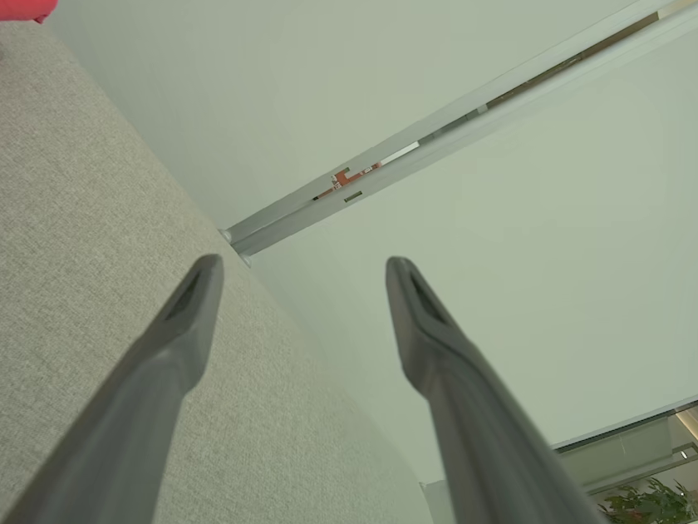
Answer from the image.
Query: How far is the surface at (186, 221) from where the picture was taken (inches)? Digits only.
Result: 14.9
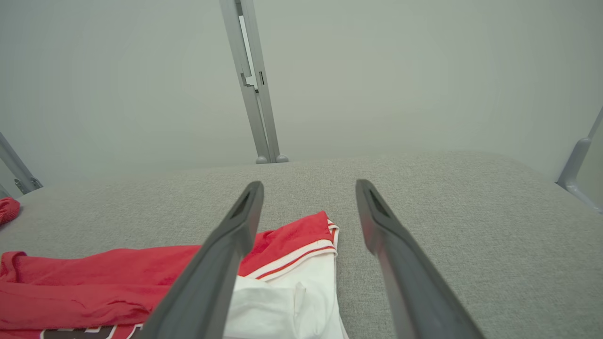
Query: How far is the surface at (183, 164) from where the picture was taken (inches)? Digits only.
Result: 32.1
